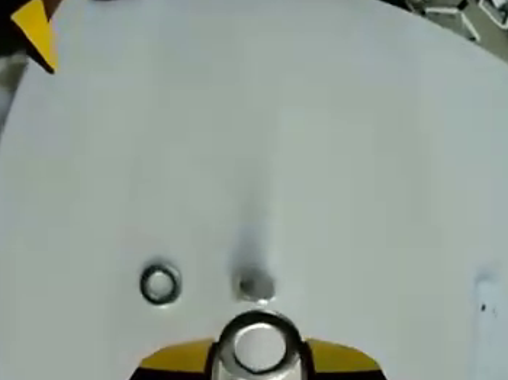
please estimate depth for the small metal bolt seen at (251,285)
around 25.3 centimeters

